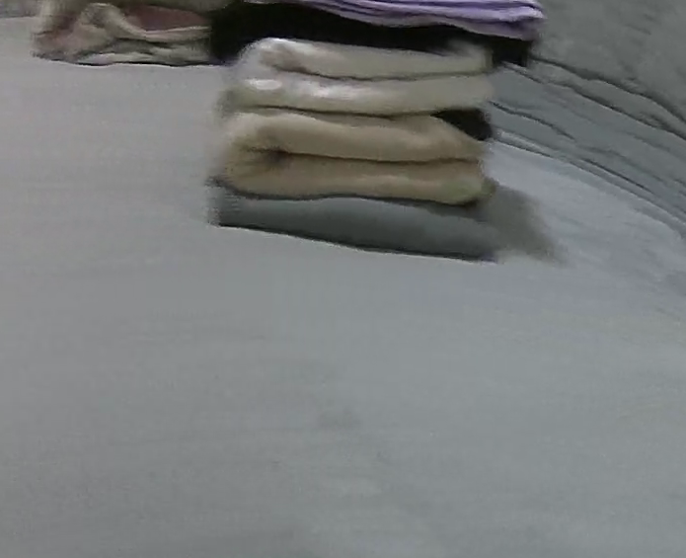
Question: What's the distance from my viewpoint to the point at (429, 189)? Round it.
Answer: 0.52 m

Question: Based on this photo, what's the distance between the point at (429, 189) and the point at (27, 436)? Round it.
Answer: 0.34 m

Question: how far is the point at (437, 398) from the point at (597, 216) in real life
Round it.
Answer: 0.40 m

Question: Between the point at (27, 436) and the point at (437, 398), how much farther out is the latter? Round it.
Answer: 0.08 m

